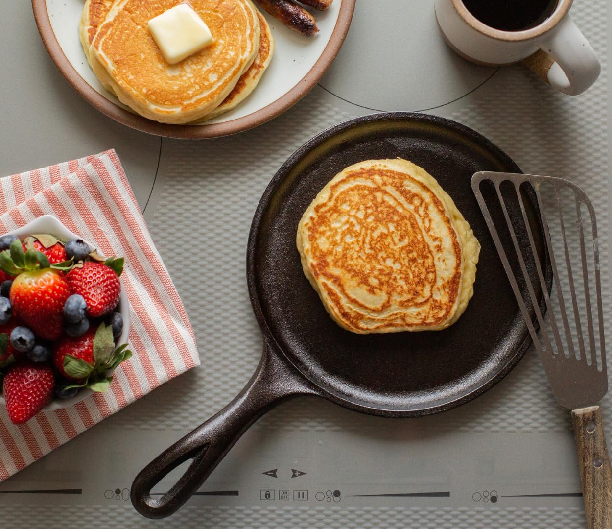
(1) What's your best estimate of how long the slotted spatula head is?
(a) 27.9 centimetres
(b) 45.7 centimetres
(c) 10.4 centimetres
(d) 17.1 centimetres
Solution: (d)
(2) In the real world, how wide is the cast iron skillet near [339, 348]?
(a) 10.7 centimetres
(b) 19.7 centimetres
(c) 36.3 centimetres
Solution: (b)
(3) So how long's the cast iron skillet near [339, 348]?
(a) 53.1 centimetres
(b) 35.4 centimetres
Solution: (b)
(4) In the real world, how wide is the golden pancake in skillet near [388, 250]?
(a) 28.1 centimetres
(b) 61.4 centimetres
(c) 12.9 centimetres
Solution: (c)
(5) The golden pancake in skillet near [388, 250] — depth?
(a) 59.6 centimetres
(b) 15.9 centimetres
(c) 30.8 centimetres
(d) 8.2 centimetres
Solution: (a)
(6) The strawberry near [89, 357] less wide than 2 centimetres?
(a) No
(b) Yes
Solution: (a)
